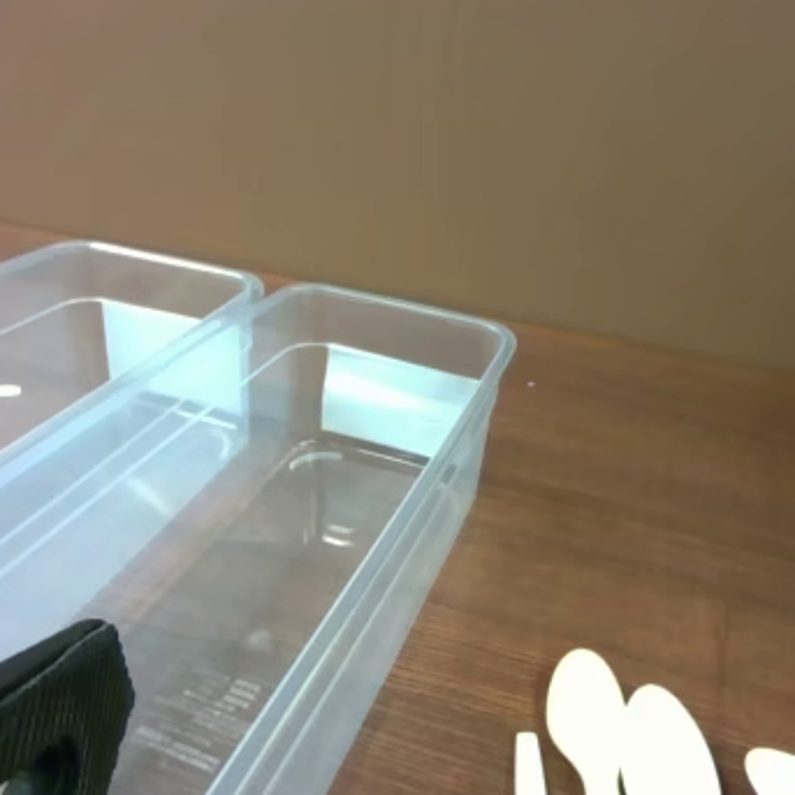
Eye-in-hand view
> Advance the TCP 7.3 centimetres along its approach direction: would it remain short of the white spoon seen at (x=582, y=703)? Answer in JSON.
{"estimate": true}
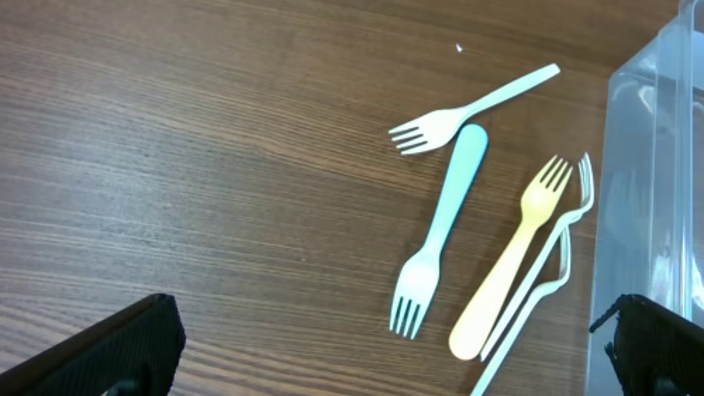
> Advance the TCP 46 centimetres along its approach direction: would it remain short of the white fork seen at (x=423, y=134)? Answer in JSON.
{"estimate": false}
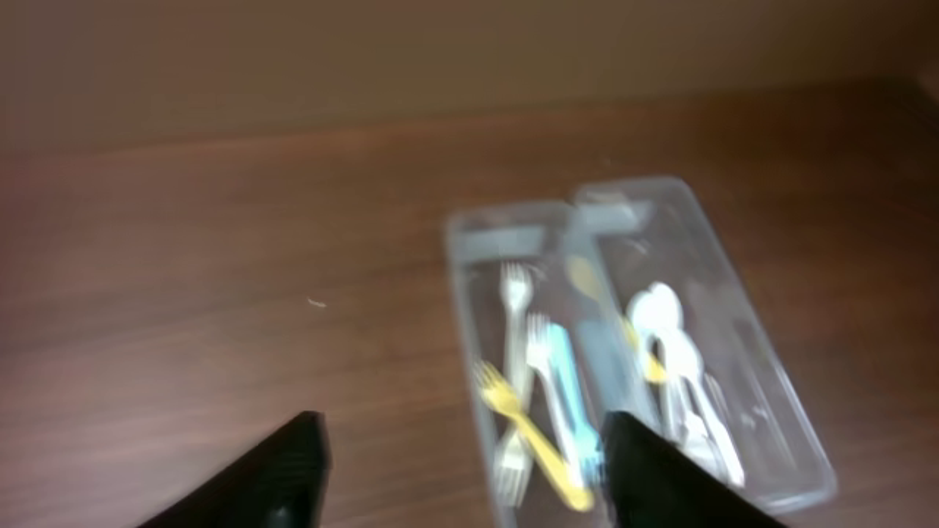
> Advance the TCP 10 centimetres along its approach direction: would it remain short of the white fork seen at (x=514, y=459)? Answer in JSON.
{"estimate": true}
